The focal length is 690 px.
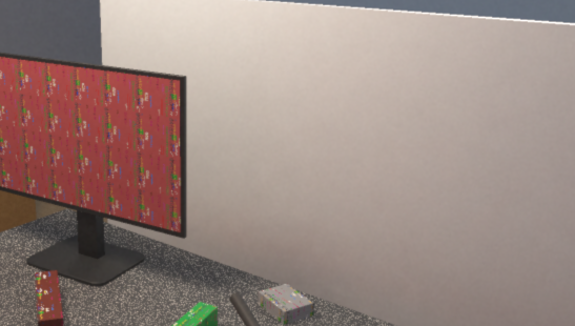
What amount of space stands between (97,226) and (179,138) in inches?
12.89

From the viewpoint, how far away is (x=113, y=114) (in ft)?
4.44

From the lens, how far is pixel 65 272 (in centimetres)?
141.9

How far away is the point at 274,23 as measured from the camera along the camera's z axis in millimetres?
1484

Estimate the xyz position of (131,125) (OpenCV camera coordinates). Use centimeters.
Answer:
(-30.8, -7.4, 133.8)

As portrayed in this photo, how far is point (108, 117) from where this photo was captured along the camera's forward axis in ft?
4.46

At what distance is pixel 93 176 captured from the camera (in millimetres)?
1418

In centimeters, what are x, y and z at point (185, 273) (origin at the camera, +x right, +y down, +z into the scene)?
(-21.9, 23.8, 146.6)

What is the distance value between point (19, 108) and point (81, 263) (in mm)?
365

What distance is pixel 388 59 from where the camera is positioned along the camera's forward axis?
4.469ft

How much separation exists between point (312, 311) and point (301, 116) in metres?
0.43

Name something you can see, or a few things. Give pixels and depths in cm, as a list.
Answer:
- box (48, 305): 123.8 cm
- monitor (90, 153): 140.4 cm

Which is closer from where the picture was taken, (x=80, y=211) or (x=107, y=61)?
(x=80, y=211)

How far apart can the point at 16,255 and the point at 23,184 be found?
0.16 meters

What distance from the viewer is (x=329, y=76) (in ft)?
4.73

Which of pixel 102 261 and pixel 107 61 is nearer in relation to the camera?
pixel 102 261

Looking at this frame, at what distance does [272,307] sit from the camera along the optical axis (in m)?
1.31
